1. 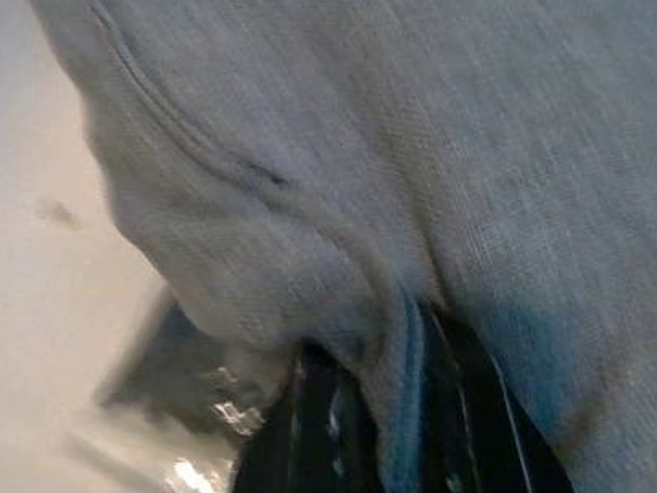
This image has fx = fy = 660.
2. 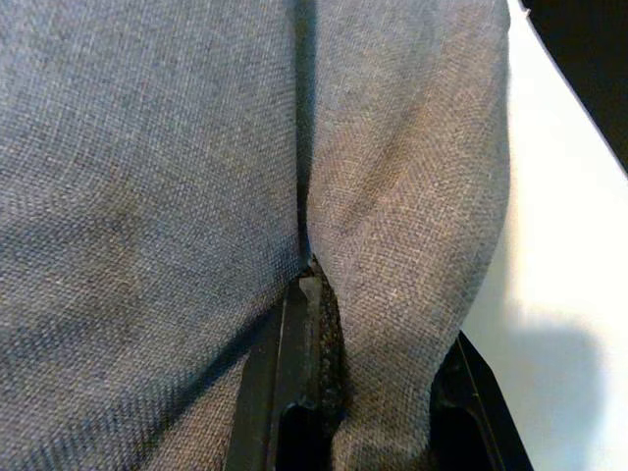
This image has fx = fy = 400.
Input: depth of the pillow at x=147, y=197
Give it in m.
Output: 0.075 m
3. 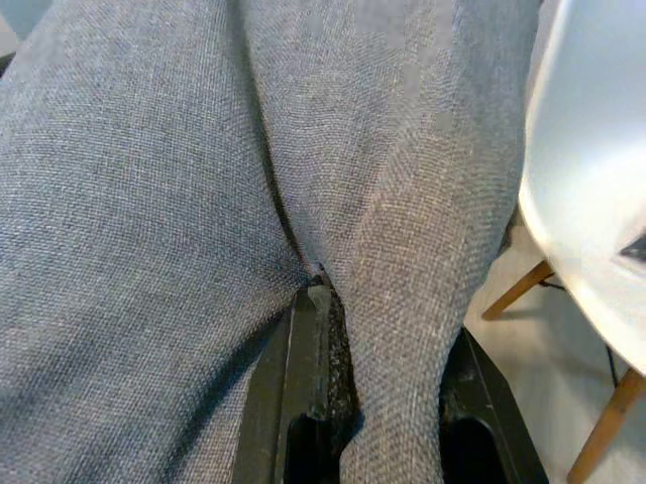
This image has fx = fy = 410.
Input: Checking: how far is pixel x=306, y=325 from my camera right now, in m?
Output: 0.077 m
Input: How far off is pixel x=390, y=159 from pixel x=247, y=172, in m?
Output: 0.038 m
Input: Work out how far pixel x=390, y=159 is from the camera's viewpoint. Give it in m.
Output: 0.085 m
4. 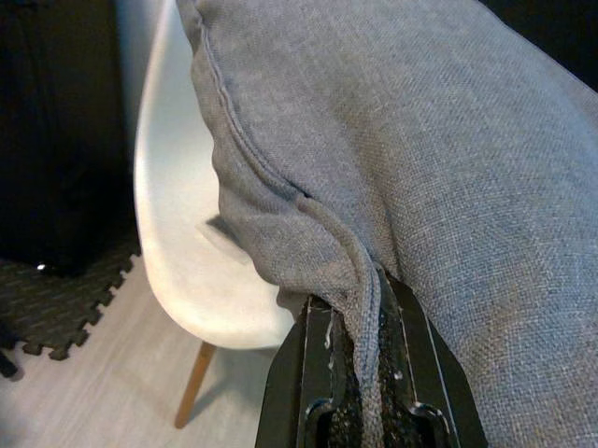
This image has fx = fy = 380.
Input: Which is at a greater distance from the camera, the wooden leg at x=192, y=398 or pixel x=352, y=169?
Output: the wooden leg at x=192, y=398
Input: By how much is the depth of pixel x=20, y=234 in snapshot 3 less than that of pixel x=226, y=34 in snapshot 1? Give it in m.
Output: 0.023 m
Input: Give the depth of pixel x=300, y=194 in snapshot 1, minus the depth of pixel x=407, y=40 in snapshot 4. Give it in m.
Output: -0.040 m
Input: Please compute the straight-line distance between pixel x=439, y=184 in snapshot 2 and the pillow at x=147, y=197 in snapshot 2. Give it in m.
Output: 0.055 m
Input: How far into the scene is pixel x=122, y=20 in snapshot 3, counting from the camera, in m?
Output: 0.111 m
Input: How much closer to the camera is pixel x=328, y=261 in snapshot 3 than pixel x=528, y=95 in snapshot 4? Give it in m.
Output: 0.035 m
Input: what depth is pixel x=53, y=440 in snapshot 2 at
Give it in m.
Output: 0.067 m
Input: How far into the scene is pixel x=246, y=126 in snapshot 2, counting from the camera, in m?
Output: 0.087 m
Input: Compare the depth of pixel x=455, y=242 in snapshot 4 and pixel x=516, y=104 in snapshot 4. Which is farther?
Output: pixel x=516, y=104 in snapshot 4
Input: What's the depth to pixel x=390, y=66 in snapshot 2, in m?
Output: 0.096 m
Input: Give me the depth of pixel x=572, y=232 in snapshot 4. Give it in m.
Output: 0.097 m
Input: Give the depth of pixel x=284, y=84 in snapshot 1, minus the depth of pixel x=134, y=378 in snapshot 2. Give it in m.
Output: 0.034 m
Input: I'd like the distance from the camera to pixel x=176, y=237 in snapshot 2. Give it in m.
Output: 0.079 m
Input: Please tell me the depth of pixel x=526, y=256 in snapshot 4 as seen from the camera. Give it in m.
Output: 0.095 m
